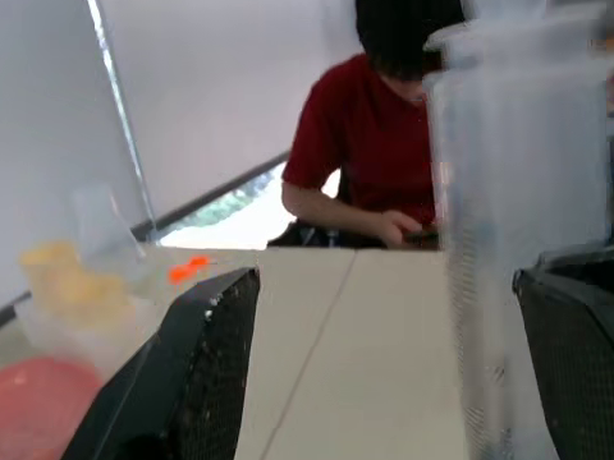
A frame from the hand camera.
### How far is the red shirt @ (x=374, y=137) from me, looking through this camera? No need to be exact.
1.00 metres

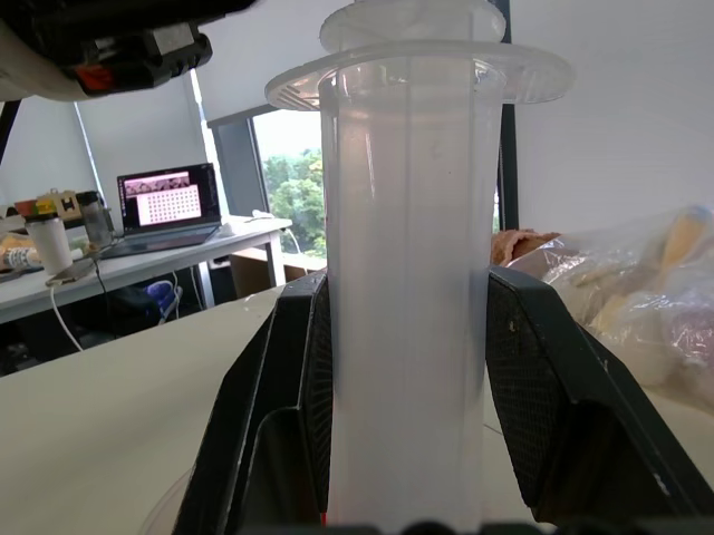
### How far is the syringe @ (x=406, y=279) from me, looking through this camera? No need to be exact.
0.08 metres

